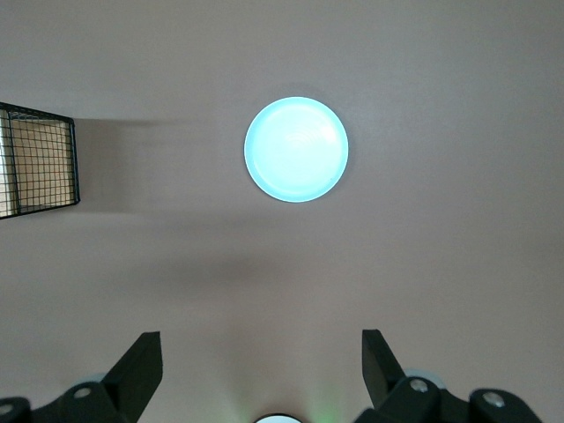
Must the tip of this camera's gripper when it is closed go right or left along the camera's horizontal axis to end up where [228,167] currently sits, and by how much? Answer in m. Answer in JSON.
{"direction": "left", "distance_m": 0.092}

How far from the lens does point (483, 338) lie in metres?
0.670

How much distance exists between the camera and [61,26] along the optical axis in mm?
595

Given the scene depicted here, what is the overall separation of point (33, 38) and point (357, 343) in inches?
32.43

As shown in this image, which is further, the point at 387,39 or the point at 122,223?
the point at 122,223

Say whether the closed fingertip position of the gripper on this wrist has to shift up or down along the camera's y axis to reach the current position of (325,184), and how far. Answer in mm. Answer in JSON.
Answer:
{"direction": "up", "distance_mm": 111}

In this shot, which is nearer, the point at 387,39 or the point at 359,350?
the point at 387,39

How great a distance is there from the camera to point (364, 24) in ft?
1.913

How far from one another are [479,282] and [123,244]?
0.691 meters

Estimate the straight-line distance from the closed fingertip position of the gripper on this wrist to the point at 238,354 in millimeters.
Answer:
578

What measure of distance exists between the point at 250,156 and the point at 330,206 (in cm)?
17.3

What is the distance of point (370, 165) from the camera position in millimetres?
622

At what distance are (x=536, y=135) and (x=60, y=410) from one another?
750 millimetres

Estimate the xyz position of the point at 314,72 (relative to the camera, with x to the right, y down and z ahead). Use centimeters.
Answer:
(5.3, -24.7, 59.9)

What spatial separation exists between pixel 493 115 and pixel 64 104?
0.774m

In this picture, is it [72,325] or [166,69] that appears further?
[72,325]

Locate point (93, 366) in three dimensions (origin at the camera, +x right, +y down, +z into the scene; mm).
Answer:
(-394, 317, 699)

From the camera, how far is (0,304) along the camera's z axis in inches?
26.81

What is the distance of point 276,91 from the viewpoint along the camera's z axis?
60.6 cm

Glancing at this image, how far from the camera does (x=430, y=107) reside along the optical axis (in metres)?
0.603

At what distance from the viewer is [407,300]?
0.662 metres

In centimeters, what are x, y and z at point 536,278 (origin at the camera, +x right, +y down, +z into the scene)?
(48.3, 12.5, 64.8)

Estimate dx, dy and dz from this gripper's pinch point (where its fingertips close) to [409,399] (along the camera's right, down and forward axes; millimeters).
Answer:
(47, -6, -66)

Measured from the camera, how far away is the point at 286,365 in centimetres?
69.0

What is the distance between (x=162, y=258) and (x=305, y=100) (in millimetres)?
401
